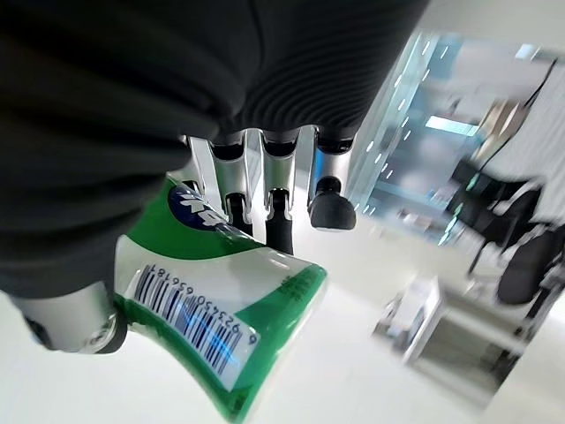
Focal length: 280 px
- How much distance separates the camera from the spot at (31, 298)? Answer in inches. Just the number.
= 2.4
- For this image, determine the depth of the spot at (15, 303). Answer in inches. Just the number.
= 2.5
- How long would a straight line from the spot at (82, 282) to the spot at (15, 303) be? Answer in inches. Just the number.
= 0.6
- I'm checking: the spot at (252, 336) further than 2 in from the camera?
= Yes
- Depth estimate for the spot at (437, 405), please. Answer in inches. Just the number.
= 45.9
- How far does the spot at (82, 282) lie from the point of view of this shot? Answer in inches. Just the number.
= 2.5
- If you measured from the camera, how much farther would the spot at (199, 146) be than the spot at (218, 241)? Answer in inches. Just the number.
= 0.9
